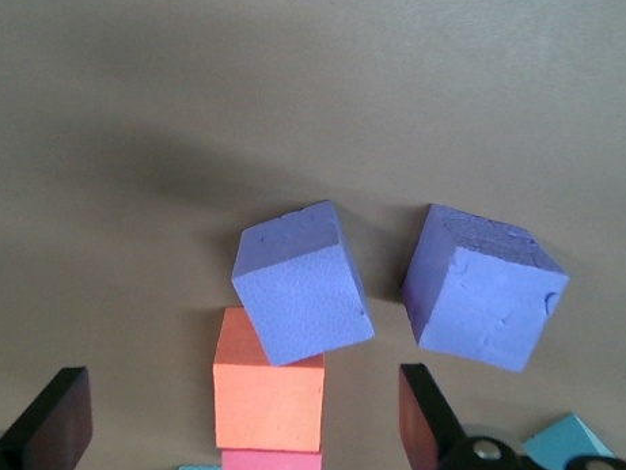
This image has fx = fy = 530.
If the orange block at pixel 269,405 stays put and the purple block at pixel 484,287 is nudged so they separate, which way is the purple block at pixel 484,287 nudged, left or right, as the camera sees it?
right
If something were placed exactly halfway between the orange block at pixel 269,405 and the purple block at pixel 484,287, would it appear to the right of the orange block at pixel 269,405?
yes
